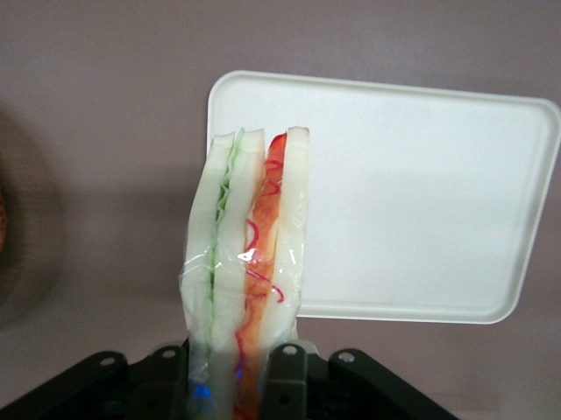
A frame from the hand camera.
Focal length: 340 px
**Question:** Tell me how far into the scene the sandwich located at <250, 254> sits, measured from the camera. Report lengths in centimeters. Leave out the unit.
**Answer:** 13.4

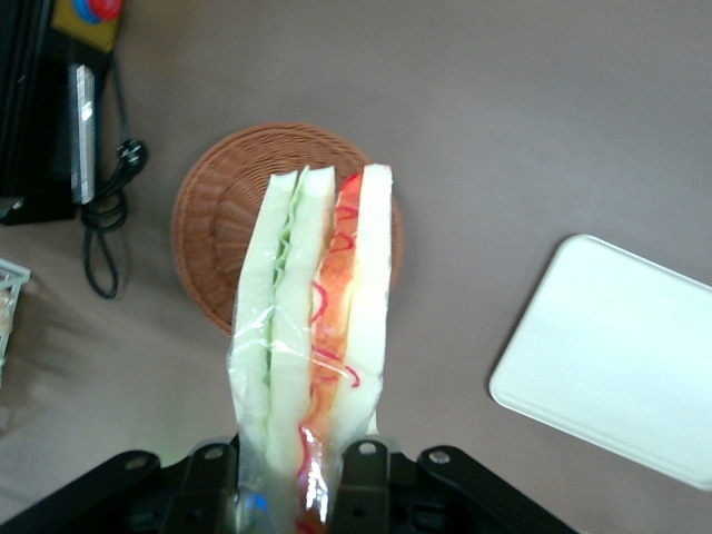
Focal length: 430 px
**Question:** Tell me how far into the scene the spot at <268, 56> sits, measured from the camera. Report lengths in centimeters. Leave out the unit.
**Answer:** 55.2

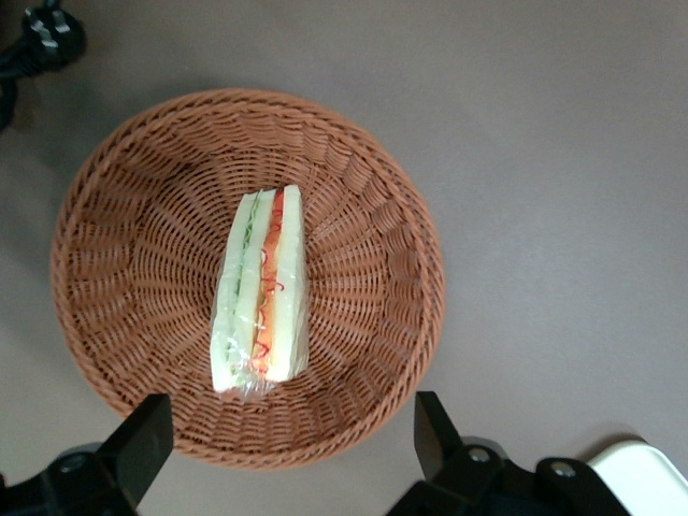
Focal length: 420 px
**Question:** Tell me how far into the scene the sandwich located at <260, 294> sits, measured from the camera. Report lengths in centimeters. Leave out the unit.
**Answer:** 27.2

